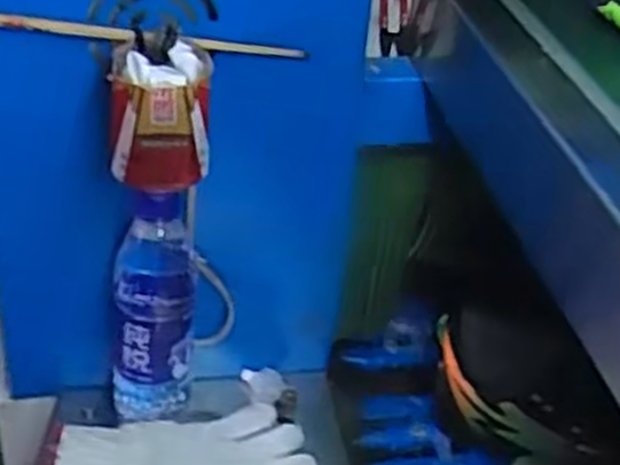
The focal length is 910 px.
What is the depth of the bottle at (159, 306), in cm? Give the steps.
Endpoints: (152, 193), (152, 420)
Actual span ≈ 18.0 cm
Apparent span = 420 - 193 = 227 px
Depth = focal length × actual span / apparent span = 910 × 18.0 / 227 = 72.2 cm
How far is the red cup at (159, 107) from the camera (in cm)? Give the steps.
Endpoints: (177, 39), (177, 191)
Actual span ≈ 10.3 cm
Apparent span = 191 - 39 = 152 px
Depth = focal length × actual span / apparent span = 910 × 10.3 / 152 = 61.7 cm
